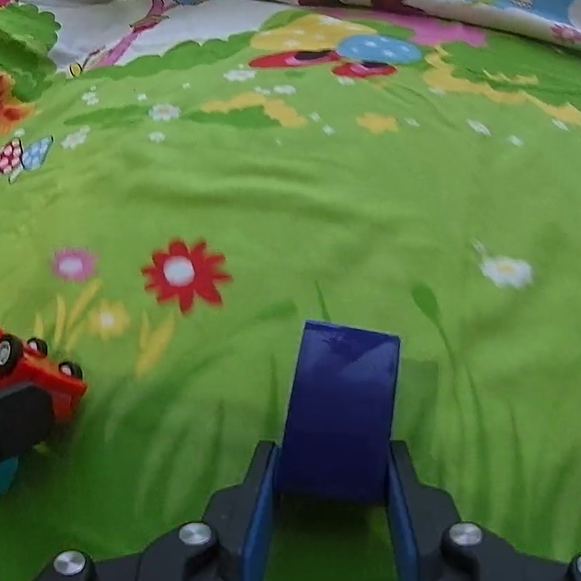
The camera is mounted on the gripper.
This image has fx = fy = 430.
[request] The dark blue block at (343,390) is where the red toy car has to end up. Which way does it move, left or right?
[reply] right
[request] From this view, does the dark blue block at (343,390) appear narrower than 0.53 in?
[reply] No.
